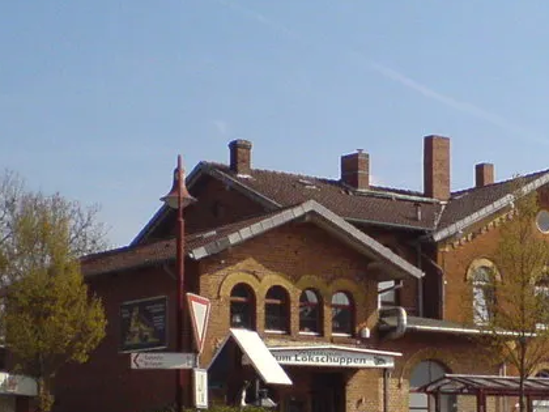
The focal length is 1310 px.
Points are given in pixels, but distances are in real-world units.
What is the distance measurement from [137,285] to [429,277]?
9.97m

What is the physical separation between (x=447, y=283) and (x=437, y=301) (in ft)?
2.17

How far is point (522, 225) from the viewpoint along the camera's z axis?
84.5 ft

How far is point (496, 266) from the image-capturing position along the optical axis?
2655 centimetres

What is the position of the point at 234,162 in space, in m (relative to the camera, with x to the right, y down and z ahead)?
(-1.23, -1.35, 42.03)

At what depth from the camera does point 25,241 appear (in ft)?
92.2

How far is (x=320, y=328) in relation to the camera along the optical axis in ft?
111

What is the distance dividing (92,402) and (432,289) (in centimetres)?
1105

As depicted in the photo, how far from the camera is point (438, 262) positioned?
39.7 metres

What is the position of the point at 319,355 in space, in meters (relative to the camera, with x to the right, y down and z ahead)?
(1.04, 3.47, 30.46)

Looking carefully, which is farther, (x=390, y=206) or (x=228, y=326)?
(x=390, y=206)

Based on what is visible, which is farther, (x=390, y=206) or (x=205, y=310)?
(x=390, y=206)

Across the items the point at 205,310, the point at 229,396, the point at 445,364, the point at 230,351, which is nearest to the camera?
the point at 205,310

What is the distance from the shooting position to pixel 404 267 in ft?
114

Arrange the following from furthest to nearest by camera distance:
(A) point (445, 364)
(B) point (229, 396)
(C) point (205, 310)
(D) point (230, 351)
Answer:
(A) point (445, 364)
(B) point (229, 396)
(D) point (230, 351)
(C) point (205, 310)

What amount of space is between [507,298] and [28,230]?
10.1 m

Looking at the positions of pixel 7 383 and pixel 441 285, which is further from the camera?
pixel 441 285

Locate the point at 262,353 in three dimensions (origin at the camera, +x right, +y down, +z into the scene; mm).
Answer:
(-211, 2470, 21957)

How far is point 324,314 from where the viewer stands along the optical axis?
3386cm

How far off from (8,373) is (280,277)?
7507mm

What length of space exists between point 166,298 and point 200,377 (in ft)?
48.7

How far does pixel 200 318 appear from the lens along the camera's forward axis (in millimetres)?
18333

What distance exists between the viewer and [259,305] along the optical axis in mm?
32651
